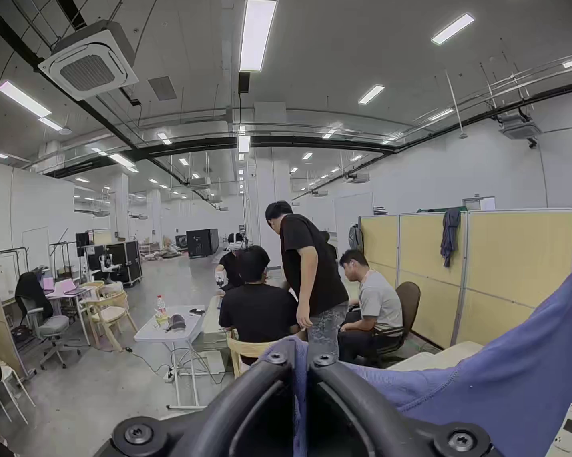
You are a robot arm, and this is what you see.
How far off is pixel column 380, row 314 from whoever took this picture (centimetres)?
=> 148.3 centimetres
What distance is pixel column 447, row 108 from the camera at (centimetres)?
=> 554.1 centimetres
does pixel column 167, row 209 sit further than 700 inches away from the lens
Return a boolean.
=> False
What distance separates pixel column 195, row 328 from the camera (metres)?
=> 1.450 metres
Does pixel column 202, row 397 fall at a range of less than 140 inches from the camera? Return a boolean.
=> True
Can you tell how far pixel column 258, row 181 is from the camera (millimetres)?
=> 6566 millimetres
